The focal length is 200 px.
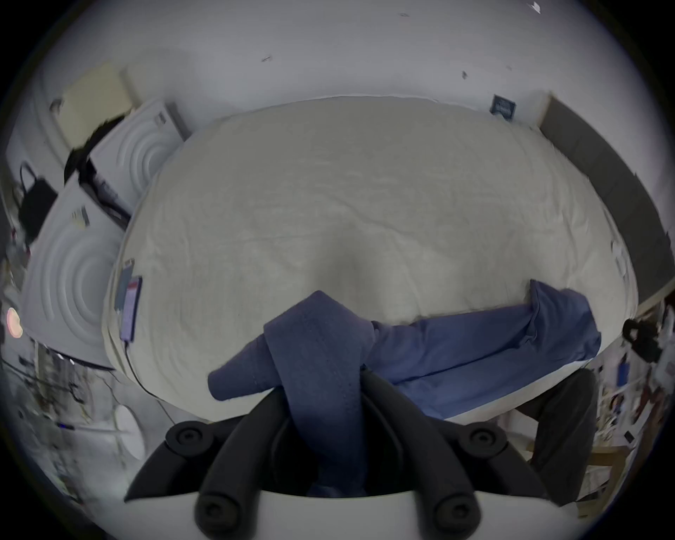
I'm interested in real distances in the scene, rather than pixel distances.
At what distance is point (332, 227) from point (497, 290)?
0.292m

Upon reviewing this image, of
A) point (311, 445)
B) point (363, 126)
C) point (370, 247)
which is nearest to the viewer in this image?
point (311, 445)

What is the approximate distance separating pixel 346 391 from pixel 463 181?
45.8 centimetres

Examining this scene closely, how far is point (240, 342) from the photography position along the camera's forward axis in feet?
0.863

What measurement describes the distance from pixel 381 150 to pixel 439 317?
382mm

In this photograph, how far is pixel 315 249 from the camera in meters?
0.312

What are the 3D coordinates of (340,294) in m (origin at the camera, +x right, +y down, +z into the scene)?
(0.004, 0.033, 0.279)

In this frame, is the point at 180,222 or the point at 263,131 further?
the point at 263,131

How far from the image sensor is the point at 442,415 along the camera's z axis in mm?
201

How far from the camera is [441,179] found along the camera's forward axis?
13.98 inches

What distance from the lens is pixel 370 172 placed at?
0.376m

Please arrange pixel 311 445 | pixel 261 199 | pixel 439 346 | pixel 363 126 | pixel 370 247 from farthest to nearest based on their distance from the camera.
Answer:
pixel 363 126
pixel 261 199
pixel 370 247
pixel 439 346
pixel 311 445

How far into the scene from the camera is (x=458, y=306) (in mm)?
251

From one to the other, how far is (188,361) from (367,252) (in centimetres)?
35.6

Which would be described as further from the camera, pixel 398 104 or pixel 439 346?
pixel 398 104

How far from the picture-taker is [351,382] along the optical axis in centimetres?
7.6

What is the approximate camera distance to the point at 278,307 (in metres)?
0.280

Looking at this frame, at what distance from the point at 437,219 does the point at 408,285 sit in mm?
138

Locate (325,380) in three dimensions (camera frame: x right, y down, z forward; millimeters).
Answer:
(-5, 46, 75)

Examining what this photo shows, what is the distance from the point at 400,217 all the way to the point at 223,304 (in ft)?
1.079

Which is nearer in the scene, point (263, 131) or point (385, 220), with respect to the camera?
point (385, 220)

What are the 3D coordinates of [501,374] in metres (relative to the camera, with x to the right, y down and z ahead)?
(0.234, 0.149, 0.198)

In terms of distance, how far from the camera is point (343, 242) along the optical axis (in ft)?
1.022
